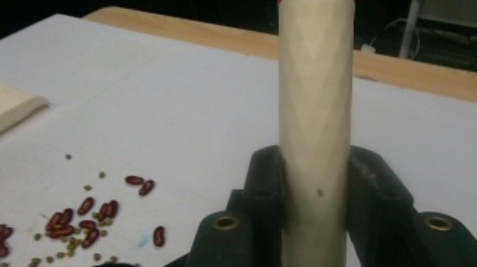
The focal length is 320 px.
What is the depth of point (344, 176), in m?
0.09
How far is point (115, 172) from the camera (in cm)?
28.7
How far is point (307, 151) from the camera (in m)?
0.09
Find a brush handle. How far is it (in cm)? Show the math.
Pixel: (314, 135)
Edges: (285, 164), (347, 164)
Apparent span = 347 - 285 = 62 px
Actual span ≈ 1.8 cm
Distance = focal length * actual span / apparent span = 320 * 1.8 / 62 = 9.3 cm
